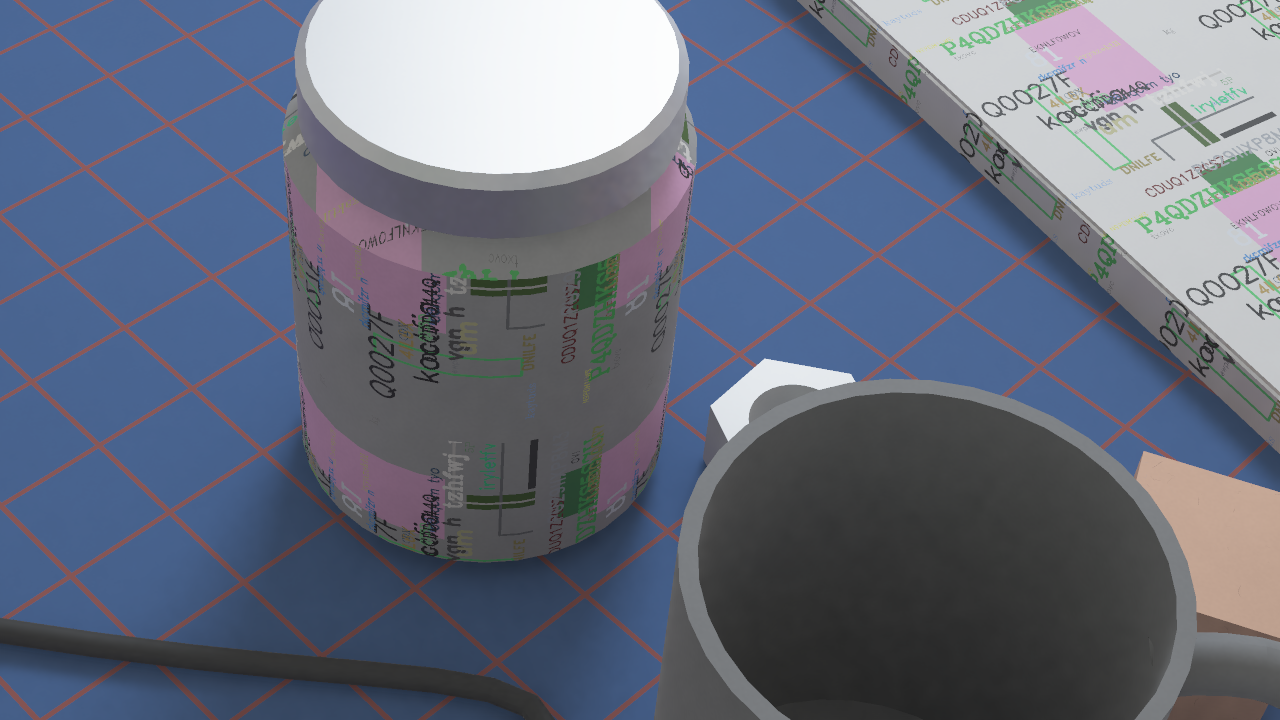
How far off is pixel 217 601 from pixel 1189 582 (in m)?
0.193

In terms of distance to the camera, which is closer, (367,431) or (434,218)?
(434,218)

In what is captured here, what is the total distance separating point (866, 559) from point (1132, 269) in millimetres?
143

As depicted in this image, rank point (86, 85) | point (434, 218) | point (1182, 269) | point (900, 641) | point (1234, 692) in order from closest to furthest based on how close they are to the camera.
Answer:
1. point (1234, 692)
2. point (434, 218)
3. point (900, 641)
4. point (1182, 269)
5. point (86, 85)

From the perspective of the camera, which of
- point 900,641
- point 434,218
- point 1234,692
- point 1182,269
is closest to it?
point 1234,692

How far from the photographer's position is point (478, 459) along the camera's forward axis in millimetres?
398

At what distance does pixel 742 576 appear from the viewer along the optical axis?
0.363 m

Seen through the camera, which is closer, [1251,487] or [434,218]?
[434,218]

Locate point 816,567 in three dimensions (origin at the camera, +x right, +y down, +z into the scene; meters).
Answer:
(0.031, 0.037, 0.375)

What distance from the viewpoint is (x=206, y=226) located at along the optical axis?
48.9 centimetres

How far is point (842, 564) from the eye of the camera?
0.376 meters

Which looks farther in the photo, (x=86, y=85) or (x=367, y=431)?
(x=86, y=85)

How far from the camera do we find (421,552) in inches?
16.60

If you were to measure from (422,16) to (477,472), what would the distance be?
8.6 centimetres

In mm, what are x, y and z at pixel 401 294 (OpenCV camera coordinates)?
(-42, -11, 370)

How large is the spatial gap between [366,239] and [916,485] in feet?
0.339

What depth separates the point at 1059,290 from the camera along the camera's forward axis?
1.624 feet

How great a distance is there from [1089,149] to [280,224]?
0.193 m

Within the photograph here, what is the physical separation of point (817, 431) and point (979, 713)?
8.1 centimetres

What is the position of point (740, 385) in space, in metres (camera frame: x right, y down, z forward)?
(0.021, 0.005, 0.444)

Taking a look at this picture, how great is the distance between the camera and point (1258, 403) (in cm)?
46.5

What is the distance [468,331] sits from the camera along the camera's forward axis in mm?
373

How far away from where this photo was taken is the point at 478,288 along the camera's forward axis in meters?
0.365
